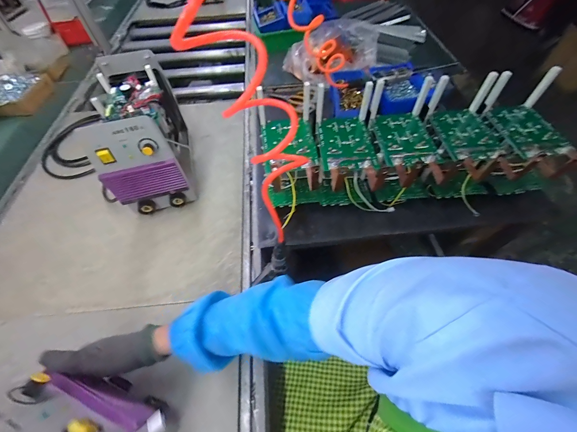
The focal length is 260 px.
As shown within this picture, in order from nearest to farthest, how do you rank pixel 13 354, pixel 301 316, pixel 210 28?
pixel 301 316 → pixel 13 354 → pixel 210 28

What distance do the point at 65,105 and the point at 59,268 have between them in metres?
0.671

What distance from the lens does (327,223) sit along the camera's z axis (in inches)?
23.56

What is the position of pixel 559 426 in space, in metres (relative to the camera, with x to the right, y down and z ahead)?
(0.134, 0.104, 0.127)

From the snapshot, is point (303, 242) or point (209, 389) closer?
point (209, 389)

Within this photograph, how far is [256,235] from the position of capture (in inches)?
23.20

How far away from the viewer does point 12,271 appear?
1.777ft

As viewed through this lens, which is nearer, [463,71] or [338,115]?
[338,115]

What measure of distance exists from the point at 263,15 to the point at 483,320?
4.103ft

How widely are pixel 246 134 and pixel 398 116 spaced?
43.7 cm

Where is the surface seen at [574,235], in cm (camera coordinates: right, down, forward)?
(144.8, 9.7, 129.4)

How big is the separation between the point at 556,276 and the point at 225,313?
356mm

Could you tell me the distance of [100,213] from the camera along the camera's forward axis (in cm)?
61.9

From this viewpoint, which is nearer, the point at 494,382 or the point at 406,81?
the point at 494,382

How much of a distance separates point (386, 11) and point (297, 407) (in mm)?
1589

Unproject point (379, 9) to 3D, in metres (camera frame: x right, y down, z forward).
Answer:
(0.430, -0.976, 1.208)

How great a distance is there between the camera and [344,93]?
789 millimetres

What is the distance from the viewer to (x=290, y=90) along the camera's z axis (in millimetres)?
863

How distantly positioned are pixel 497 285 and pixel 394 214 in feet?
1.386

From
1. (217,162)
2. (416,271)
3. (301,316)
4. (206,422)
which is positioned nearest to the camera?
(416,271)

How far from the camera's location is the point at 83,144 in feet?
1.525

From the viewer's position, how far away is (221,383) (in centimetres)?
43.1

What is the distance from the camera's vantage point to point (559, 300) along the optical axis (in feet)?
0.519
